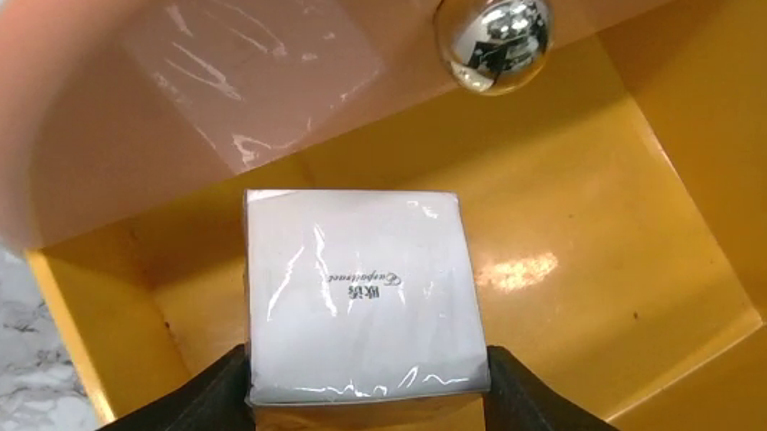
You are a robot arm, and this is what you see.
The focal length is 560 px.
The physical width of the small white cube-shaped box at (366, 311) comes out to 0.05 meters.
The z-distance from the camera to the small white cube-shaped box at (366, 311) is 0.13 meters.
